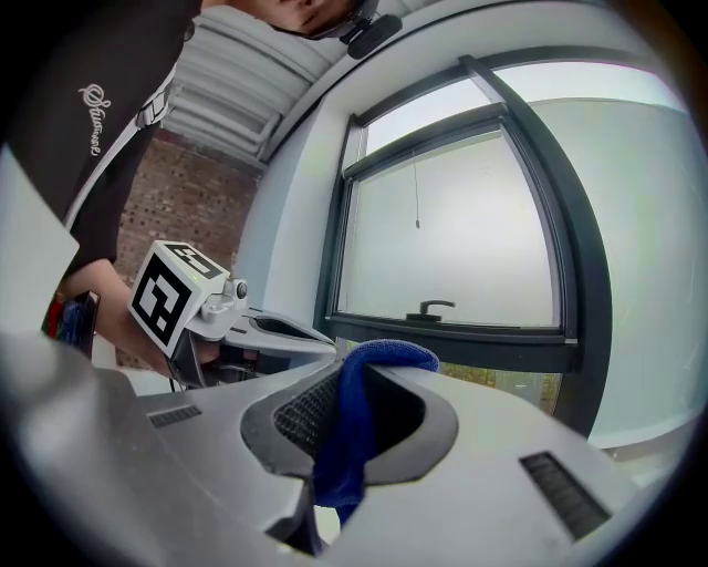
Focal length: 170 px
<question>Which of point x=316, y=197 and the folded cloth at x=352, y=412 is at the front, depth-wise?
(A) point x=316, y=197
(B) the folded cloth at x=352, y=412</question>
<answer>(B)</answer>
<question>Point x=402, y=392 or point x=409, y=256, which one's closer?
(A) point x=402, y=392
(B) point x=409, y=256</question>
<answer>(A)</answer>
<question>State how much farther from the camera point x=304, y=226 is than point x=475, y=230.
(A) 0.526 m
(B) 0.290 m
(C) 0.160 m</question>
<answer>(B)</answer>
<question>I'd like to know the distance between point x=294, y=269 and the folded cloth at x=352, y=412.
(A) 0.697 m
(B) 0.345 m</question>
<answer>(A)</answer>
